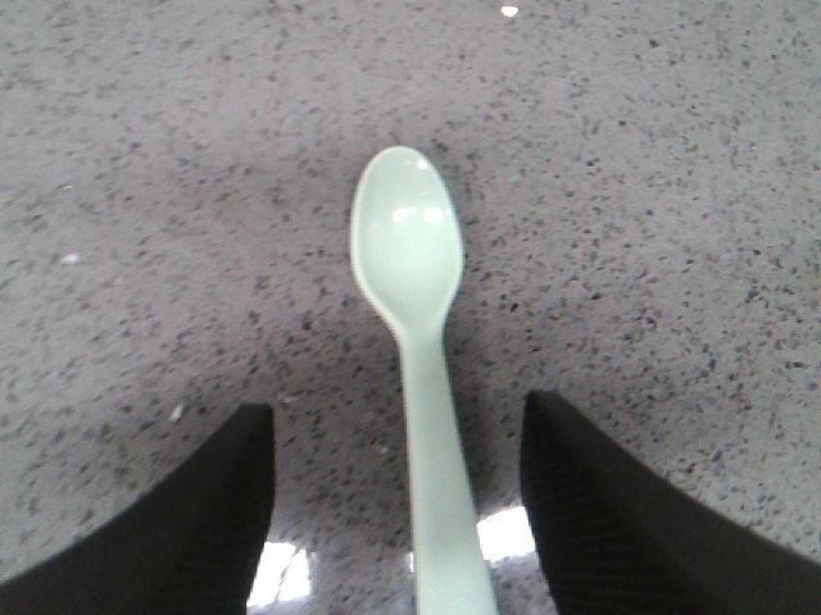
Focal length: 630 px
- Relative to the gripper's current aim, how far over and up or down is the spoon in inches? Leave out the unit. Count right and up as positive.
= +0.1, +0.7
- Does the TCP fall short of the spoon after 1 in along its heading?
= Yes.
